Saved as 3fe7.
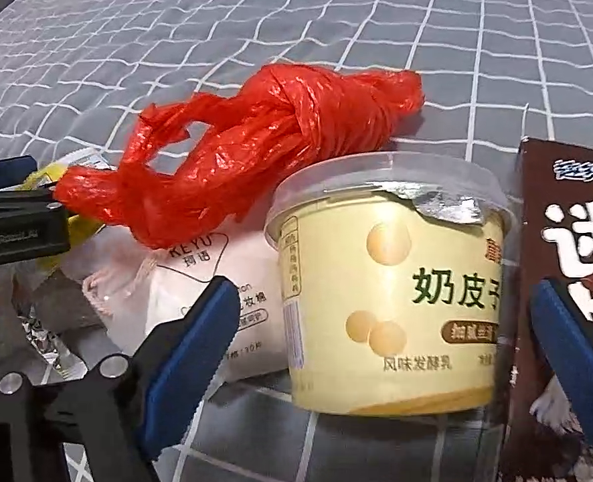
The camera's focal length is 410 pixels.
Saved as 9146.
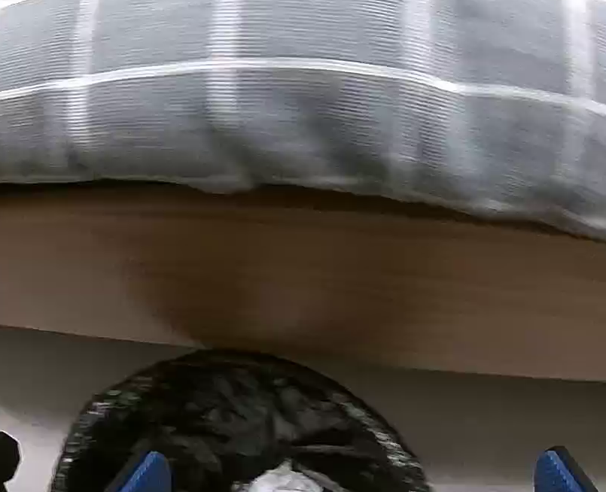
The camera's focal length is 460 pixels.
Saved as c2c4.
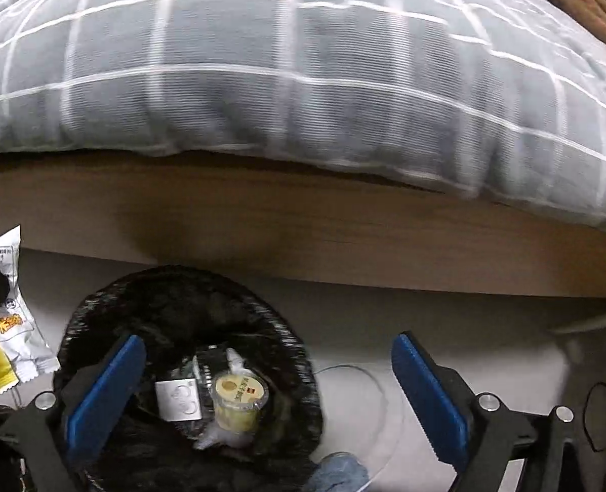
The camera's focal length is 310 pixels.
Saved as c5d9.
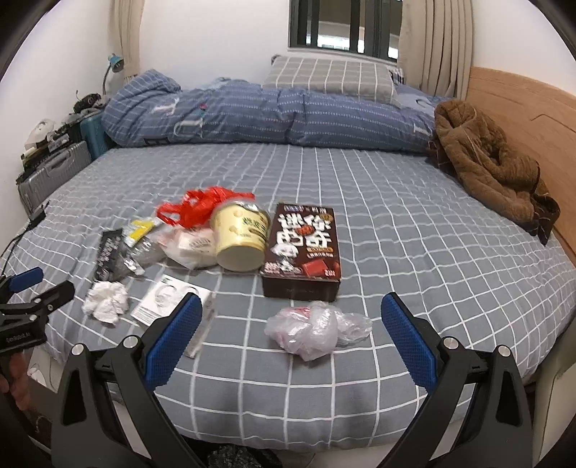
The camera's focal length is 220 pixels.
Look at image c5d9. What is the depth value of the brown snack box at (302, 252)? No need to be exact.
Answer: 27 centimetres
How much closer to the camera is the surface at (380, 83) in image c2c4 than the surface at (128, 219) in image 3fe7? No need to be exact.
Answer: 3 centimetres
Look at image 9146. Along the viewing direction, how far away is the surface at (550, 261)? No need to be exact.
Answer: 18 centimetres
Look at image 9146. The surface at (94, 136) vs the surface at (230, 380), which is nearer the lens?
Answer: the surface at (94, 136)
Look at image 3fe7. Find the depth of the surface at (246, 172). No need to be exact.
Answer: 14 centimetres
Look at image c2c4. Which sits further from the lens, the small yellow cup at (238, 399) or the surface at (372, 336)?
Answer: the surface at (372, 336)
